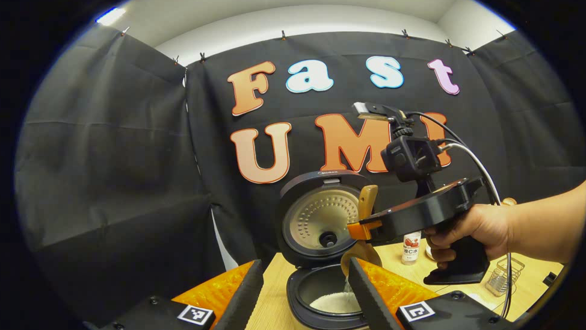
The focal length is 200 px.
Input: What's the z-distance of the surface at (234, 146) from the camera? Report lengths in inches.
Output: 38.3
Input: What's the depth of the surface at (146, 232) in this frame? Report lengths in inches.
Output: 21.1
Input: hey which is further back, the surface at (361, 285) or the open rice cooker at (330, 319)
Output: open rice cooker at (330, 319)
